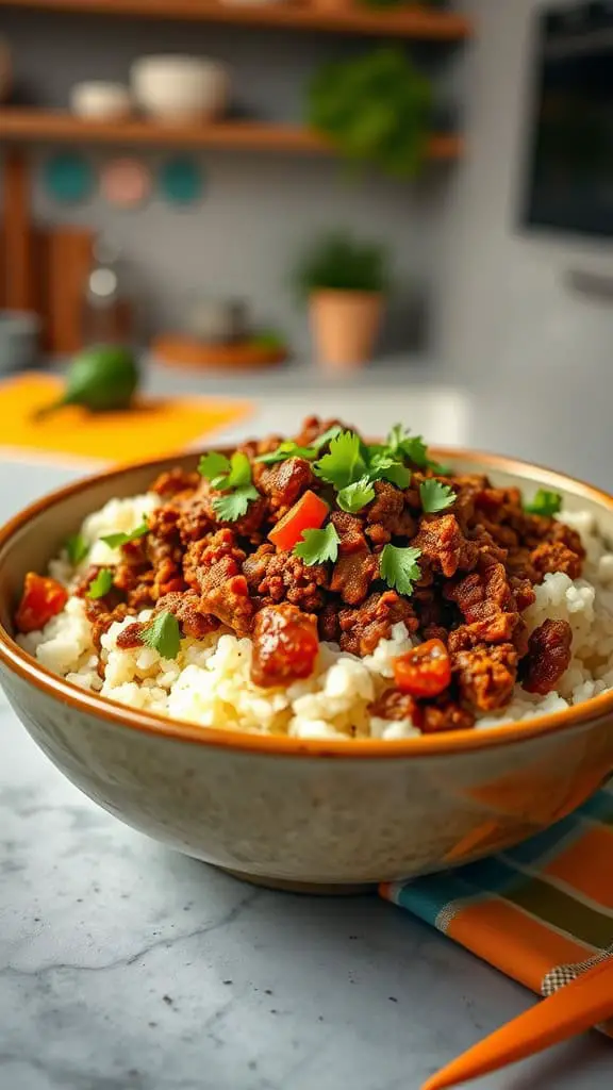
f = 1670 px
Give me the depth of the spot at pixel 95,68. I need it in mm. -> It's about 2347 millimeters away.
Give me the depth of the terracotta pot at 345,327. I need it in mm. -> It's about 2411 millimeters away.
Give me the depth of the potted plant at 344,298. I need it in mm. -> It's about 2391 millimeters away.
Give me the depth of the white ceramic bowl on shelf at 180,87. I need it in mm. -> It's about 2193 millimeters away.
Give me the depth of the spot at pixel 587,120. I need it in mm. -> It's about 1980 millimeters away.
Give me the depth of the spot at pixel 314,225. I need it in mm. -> It's about 2502 millimeters away.
